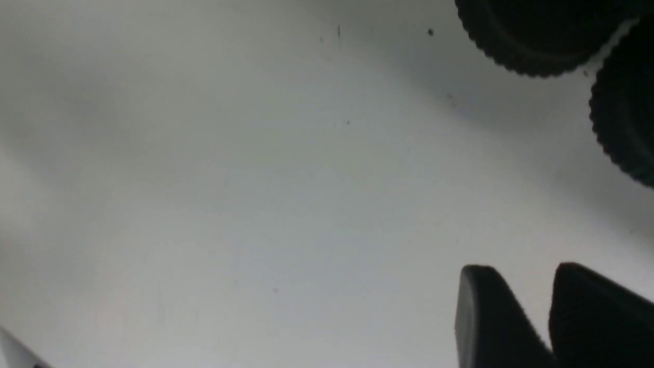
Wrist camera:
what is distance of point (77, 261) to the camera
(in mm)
Point (77, 261) sits about 354 mm away.
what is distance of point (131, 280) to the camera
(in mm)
Point (131, 280) sits about 350 mm away.
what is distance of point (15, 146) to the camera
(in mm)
Point (15, 146) sits about 359 mm away.
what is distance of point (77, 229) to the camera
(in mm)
Point (77, 229) sits about 354 mm away.
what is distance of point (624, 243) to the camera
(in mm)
Point (624, 243) sits about 311 mm away.
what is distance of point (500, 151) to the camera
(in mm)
Point (500, 151) sits about 317 mm away.
